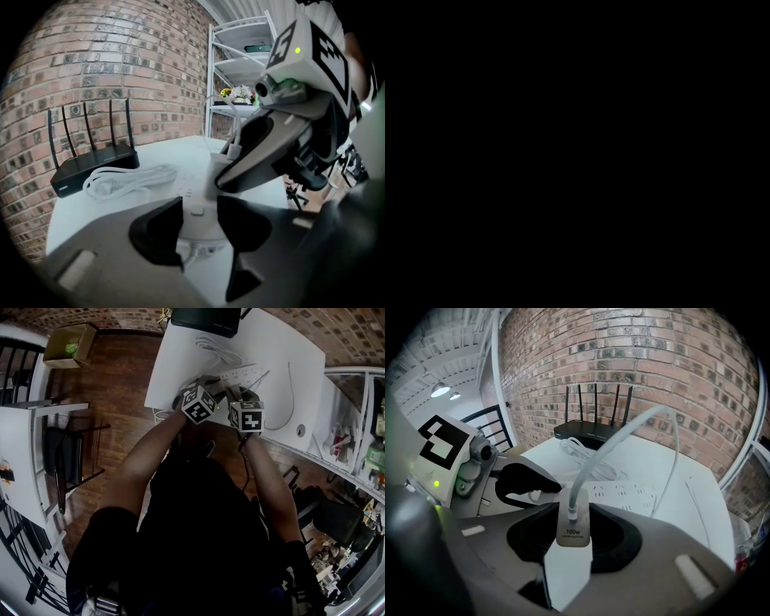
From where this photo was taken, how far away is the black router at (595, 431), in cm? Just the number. 33.4
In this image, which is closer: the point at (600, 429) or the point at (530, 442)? point at (600, 429)
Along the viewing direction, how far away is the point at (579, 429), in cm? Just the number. 35.1
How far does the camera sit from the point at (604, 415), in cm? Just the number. 45.6
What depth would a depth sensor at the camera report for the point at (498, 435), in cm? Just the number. 114.7
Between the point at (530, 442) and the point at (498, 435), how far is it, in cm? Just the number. 57.9
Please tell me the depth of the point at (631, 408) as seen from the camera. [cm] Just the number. 35.4
